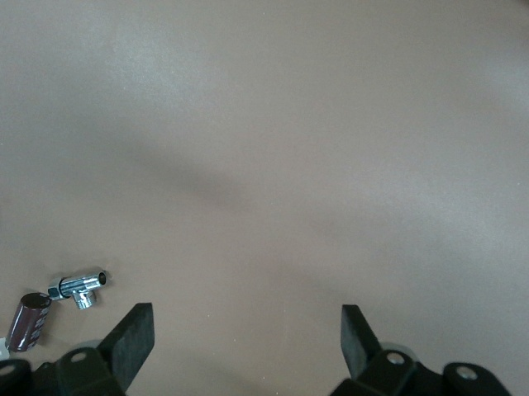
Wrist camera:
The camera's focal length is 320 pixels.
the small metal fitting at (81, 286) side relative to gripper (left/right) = left
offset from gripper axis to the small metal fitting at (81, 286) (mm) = 196 left, 49 down
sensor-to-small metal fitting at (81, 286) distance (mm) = 353
